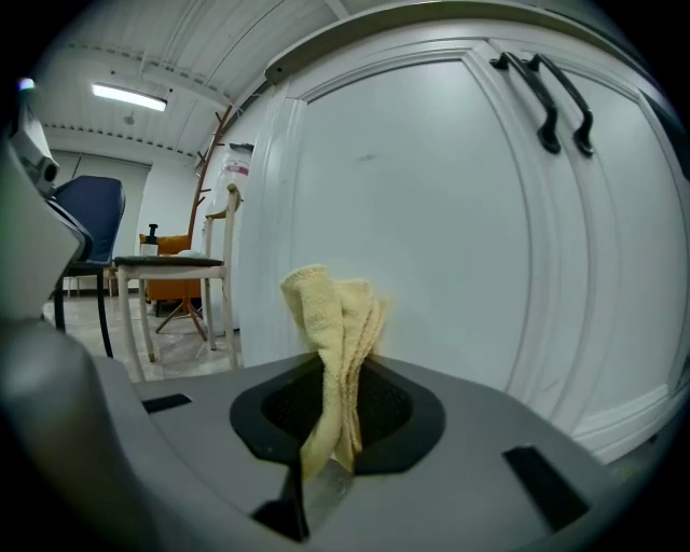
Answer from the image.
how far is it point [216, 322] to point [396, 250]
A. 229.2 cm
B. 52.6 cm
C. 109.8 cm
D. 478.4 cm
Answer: C.
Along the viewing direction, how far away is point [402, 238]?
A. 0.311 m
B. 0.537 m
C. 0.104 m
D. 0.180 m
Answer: C.
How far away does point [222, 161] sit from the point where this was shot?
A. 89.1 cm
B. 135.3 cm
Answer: A.
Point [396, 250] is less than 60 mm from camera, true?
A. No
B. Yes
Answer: A.
